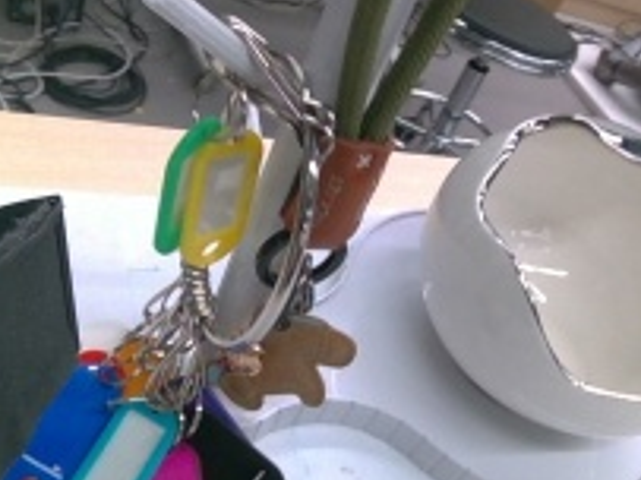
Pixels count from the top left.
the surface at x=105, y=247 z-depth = 303 mm.
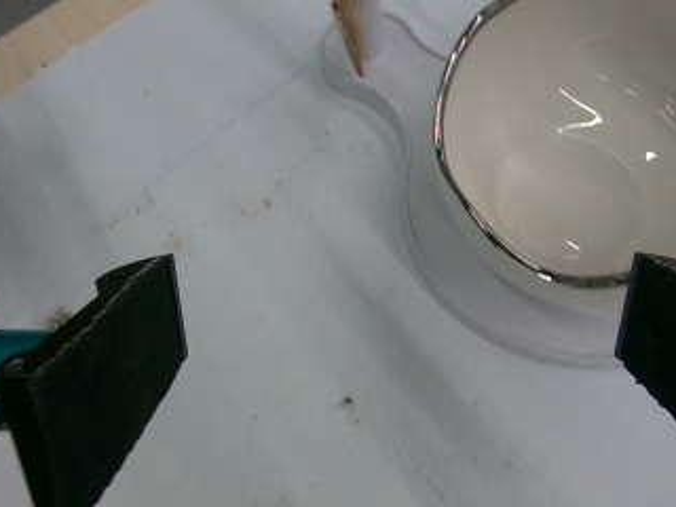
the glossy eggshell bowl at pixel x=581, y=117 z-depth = 215 mm.
